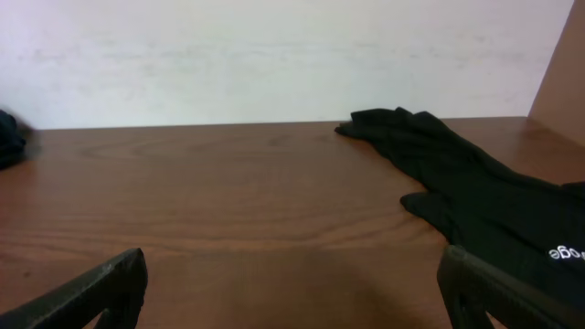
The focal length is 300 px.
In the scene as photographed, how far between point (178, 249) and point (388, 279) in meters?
0.22

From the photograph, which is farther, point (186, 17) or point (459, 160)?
point (186, 17)

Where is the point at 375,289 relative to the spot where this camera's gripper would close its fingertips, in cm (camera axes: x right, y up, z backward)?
(8.1, -8.5, -18.5)

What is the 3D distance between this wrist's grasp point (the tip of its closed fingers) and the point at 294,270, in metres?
0.22

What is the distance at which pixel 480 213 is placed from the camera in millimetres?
333

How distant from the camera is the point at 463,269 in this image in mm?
82

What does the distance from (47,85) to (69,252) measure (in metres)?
0.41

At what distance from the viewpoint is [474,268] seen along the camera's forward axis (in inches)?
3.07

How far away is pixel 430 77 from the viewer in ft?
1.93

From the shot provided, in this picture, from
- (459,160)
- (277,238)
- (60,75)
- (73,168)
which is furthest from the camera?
(60,75)

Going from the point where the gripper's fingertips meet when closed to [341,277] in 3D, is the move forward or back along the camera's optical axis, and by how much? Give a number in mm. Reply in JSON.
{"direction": "forward", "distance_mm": 198}

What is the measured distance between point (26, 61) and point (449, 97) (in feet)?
2.69

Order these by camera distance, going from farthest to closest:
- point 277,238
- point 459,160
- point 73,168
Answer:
point 73,168 > point 459,160 > point 277,238

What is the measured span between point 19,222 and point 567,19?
3.058ft

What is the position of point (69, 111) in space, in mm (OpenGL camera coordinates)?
(-445, 105, -592)

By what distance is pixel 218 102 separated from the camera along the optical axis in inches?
23.51

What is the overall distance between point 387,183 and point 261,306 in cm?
25.6

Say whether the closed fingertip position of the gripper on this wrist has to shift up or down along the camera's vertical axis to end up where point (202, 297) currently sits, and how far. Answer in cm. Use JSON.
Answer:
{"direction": "down", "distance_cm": 9.0}

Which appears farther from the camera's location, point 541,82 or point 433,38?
point 541,82

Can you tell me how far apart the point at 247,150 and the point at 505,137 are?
48.2 cm

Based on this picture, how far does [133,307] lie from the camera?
88 mm

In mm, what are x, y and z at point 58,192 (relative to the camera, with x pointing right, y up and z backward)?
(-330, -42, -420)

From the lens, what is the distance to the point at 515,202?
1.123 ft

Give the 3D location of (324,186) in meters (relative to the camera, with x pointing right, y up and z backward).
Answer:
(0.050, -0.034, -0.424)

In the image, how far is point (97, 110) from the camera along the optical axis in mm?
593

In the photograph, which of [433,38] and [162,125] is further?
[162,125]

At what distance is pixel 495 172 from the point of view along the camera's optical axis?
1.318ft
